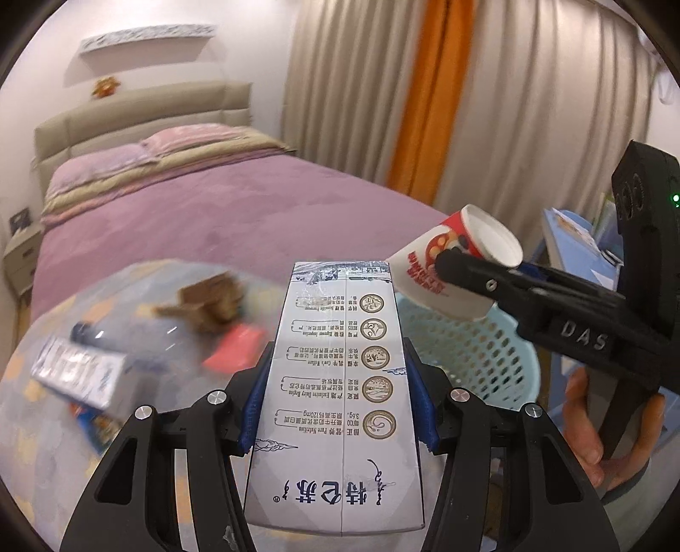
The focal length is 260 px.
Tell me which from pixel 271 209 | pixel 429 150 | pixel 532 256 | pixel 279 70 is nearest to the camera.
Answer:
pixel 271 209

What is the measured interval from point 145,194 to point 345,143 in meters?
1.58

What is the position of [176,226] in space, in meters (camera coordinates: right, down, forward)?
(-0.567, -0.191, 0.764)

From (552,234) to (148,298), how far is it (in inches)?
51.19

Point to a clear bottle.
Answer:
(127,340)

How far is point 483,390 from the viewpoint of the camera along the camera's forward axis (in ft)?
1.34

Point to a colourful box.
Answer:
(96, 424)

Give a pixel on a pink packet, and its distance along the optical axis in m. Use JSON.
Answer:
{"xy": [238, 350], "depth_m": 0.228}

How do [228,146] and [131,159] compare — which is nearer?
[131,159]

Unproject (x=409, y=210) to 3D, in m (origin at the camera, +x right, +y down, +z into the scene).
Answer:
(0.320, -0.335, 1.161)

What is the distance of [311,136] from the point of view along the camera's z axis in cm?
213.0

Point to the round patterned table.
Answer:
(51,467)

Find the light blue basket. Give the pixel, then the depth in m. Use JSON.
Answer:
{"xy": [480, 361], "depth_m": 0.433}

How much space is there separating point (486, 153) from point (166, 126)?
222.7 centimetres

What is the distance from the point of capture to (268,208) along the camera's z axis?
0.95 meters

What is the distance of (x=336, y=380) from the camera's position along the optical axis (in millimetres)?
91

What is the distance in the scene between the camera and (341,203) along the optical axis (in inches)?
42.61

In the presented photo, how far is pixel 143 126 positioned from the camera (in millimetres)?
1192

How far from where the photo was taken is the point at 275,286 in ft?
1.09

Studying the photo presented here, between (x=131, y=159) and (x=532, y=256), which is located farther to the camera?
(x=532, y=256)

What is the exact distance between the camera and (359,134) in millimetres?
1836

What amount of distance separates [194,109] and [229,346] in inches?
84.25
